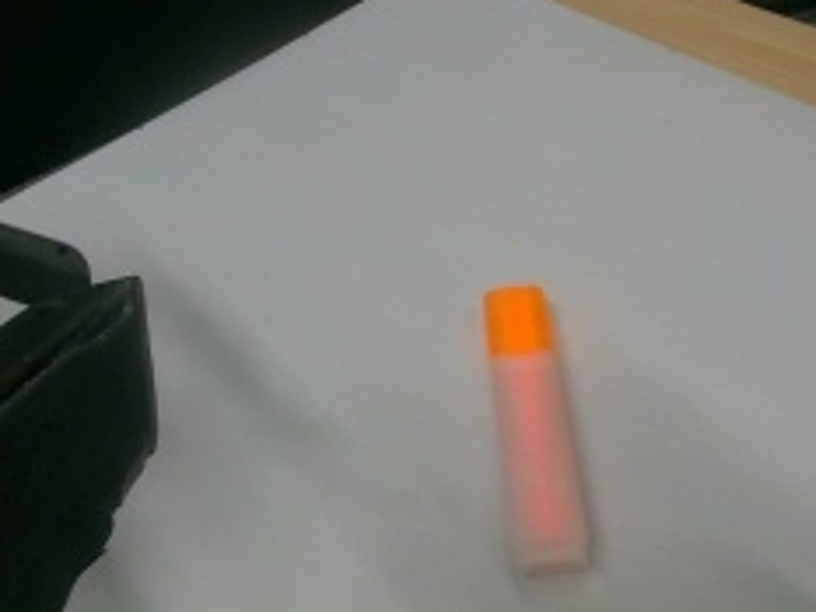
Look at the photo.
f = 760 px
measured depth of the highlighter (inches): 11
object width the highlighter (inches): 1
